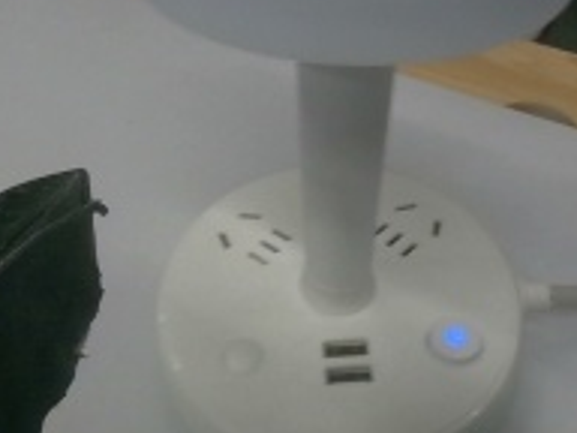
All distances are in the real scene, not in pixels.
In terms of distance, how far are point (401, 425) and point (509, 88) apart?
0.811 feet

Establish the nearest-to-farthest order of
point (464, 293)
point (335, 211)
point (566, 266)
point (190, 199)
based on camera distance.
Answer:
point (335, 211) < point (464, 293) < point (566, 266) < point (190, 199)

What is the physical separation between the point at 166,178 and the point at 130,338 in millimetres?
81

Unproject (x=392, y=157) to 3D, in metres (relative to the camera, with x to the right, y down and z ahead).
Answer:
(0.048, -0.027, 0.297)

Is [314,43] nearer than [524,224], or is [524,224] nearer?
[314,43]

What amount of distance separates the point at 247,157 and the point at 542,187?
0.131m

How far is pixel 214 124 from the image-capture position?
31.5cm

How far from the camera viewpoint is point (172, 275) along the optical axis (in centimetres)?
21.7

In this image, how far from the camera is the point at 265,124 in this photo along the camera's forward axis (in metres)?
0.314

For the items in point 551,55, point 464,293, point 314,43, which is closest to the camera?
point 314,43

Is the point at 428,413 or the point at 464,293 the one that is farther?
the point at 464,293

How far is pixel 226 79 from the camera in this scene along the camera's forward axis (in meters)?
0.340

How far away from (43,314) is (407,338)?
13.8 cm

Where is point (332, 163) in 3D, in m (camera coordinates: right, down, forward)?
(0.011, -0.013, 0.162)

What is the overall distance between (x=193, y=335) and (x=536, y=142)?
0.623 ft

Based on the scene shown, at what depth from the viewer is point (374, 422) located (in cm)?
18.2

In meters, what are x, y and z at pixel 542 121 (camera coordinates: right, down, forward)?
(0.125, -0.046, 0.313)

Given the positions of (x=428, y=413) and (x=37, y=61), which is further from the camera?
(x=37, y=61)

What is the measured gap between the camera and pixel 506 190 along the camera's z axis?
11.07 inches

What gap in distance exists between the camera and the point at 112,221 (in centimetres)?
27.4

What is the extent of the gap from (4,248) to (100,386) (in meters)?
0.164

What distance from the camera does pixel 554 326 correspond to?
23.4cm

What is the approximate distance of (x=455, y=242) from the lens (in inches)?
8.80
